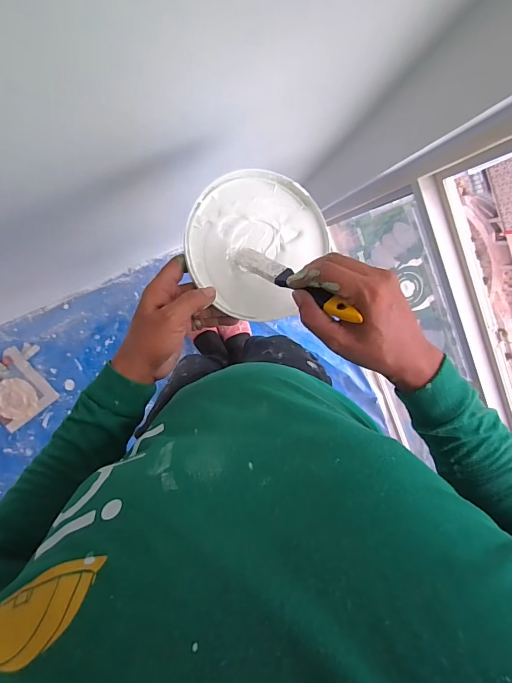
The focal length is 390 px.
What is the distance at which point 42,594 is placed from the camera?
8.10 inches

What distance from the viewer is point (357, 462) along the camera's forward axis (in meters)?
0.252

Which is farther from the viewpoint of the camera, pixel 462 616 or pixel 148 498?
pixel 148 498

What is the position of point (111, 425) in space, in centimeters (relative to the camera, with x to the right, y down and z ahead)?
(-14.9, 8.7, 40.1)

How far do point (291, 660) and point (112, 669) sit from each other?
78mm

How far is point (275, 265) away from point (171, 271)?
11.7 cm

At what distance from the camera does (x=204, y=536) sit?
21.2 cm

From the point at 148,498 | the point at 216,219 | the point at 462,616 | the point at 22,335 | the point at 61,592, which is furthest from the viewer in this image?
the point at 22,335

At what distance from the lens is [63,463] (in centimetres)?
38.8

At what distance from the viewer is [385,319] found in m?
0.339

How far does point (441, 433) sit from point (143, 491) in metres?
0.274

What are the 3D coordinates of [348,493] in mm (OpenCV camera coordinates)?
(55, 90, 229)

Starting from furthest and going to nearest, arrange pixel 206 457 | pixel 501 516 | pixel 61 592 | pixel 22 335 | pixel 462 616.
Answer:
pixel 22 335, pixel 501 516, pixel 206 457, pixel 61 592, pixel 462 616

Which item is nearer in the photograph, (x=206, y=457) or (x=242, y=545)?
(x=242, y=545)

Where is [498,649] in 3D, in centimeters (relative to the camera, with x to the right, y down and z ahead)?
(10.3, 13.1, 16.6)

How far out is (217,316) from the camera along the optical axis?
45.9 centimetres

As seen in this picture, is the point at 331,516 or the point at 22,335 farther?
the point at 22,335

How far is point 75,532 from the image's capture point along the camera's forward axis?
231 millimetres

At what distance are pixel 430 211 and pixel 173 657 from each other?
2.629ft

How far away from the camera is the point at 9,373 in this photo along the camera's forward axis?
5.471 feet

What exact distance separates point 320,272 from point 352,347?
74 mm

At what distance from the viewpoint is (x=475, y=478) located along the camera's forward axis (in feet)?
1.204

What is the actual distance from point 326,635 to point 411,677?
0.117 feet
